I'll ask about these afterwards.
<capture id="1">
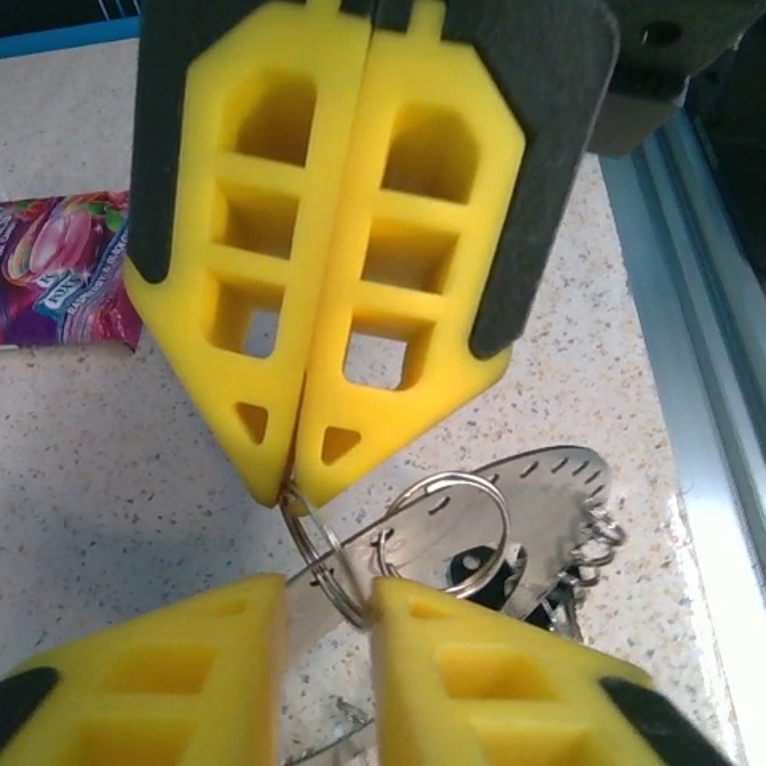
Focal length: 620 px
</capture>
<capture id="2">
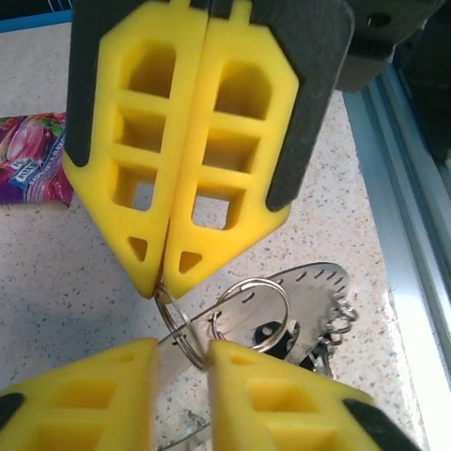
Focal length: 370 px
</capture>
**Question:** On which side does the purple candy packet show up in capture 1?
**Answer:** left

